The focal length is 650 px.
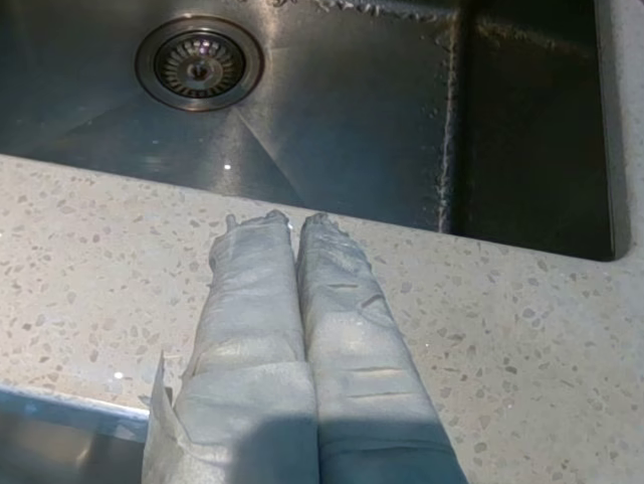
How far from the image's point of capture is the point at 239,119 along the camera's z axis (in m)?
0.572

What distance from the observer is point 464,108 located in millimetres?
593

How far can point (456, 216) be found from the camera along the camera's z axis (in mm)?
532

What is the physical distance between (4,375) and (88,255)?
2.19 inches

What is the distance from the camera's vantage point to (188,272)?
0.247 metres

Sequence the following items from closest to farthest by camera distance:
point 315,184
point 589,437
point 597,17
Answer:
point 589,437 < point 597,17 < point 315,184

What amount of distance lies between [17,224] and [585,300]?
22.5 cm

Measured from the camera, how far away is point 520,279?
26.4 centimetres

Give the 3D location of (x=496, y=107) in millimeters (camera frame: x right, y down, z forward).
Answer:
(126, -99, 506)

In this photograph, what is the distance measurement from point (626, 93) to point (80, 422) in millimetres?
283

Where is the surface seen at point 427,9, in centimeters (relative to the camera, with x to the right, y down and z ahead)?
(9.9, -22.3, 65.6)

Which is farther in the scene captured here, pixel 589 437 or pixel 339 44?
pixel 339 44

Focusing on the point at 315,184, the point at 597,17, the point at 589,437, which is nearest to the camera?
the point at 589,437

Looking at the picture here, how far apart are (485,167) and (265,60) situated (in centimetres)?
23.2

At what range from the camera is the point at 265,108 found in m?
0.581

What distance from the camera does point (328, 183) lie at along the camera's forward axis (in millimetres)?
547

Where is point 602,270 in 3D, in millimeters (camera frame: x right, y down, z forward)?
(109, 12, 272)

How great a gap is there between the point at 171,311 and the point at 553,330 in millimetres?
143

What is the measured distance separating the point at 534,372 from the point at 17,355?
0.189 metres

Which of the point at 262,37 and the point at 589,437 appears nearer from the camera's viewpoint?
the point at 589,437

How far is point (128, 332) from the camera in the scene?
23.2 centimetres

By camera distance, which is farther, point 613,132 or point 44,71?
point 44,71

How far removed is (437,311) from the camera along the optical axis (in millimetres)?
250
